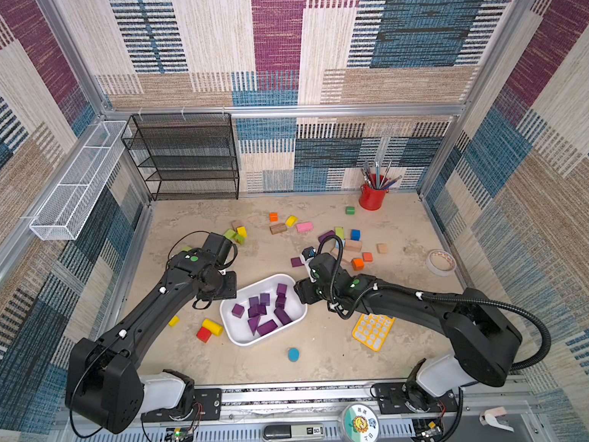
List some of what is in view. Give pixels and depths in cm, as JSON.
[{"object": "small purple cube", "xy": [237, 311], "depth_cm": 89.6}, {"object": "yellow cylinder block", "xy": [215, 329], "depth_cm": 86.0}, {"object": "blue round block", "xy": [294, 354], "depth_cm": 81.3}, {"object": "yellow small block", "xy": [292, 220], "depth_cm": 114.1}, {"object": "brown wooden brick", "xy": [277, 228], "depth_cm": 110.6}, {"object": "pink brick", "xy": [303, 227], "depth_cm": 111.6}]
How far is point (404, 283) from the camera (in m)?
0.963
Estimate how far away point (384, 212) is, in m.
1.162
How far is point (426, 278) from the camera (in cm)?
97.9
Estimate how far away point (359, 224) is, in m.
1.139
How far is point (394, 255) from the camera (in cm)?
103.8
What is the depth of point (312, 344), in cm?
85.1
